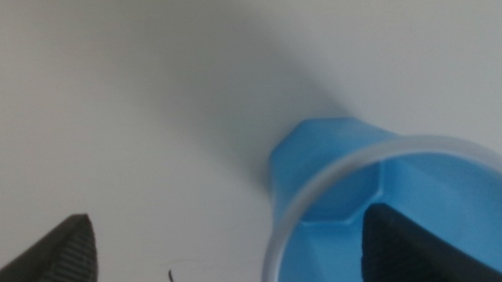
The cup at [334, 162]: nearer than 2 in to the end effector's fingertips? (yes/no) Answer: No
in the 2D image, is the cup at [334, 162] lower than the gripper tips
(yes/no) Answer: No
